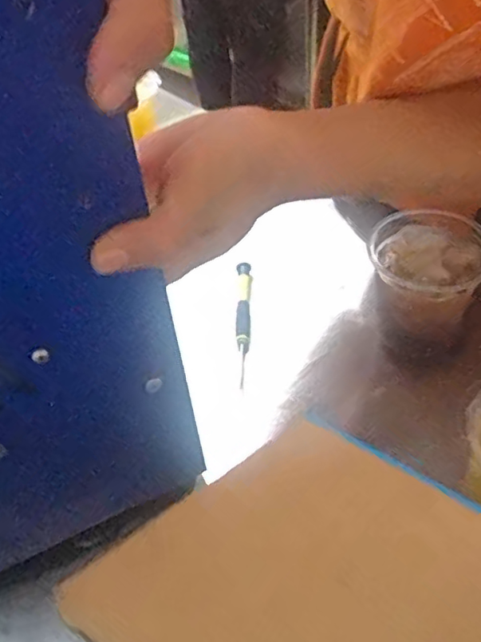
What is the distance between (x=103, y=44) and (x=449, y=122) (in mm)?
191

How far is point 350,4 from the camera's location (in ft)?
1.189

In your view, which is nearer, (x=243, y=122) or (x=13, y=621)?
(x=243, y=122)

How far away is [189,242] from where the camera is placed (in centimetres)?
25.2

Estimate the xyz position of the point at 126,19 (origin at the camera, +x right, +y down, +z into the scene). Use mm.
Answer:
(-35, -93, 176)

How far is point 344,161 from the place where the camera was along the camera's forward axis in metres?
0.289

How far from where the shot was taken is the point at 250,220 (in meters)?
0.271

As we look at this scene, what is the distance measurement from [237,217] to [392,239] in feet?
0.687

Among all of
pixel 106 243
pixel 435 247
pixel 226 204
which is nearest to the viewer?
pixel 106 243

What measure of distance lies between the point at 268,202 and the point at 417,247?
7.72 inches

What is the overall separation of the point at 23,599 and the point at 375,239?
0.347 meters

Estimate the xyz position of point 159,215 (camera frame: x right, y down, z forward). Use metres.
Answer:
(-0.034, -0.045, 0.238)

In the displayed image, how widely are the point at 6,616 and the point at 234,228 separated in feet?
0.934

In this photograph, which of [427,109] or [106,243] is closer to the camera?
[106,243]

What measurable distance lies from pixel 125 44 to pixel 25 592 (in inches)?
13.29

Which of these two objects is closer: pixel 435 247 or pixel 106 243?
pixel 106 243

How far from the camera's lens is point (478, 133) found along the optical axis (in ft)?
0.975

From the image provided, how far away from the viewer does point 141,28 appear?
17.6cm

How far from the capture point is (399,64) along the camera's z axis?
0.278 meters

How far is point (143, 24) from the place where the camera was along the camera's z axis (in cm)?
17.6

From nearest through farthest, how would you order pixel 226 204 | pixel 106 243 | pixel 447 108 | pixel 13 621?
pixel 106 243 → pixel 226 204 → pixel 447 108 → pixel 13 621

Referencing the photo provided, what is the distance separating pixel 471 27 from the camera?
24.3 centimetres

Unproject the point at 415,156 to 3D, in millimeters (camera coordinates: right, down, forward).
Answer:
(91, -85, 292)
